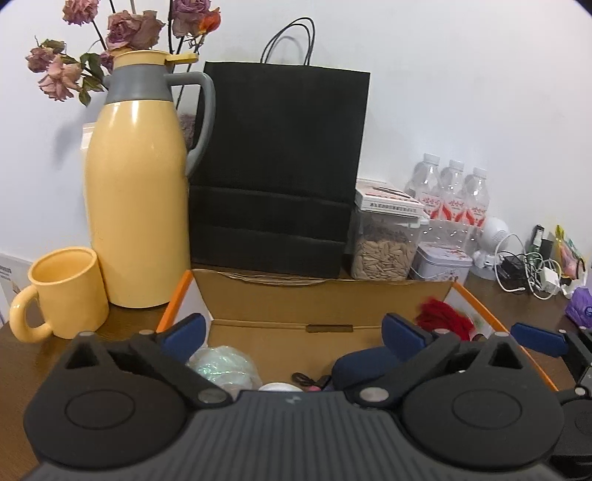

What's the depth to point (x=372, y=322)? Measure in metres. 0.329
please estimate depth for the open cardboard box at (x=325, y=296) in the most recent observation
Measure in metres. 0.304
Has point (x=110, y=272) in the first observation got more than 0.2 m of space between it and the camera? yep
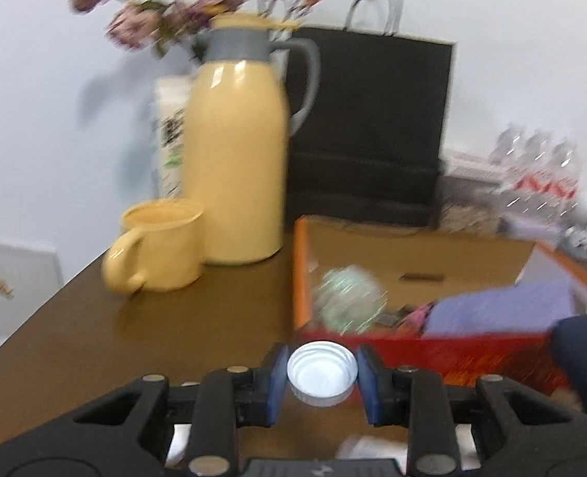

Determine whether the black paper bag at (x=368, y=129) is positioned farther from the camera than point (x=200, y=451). yep
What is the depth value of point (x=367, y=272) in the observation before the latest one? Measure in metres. 0.439
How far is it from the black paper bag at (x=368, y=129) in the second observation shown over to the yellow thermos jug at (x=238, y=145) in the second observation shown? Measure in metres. 0.222
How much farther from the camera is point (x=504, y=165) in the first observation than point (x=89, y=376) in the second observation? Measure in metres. 0.208
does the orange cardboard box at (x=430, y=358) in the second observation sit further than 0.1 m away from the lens yep
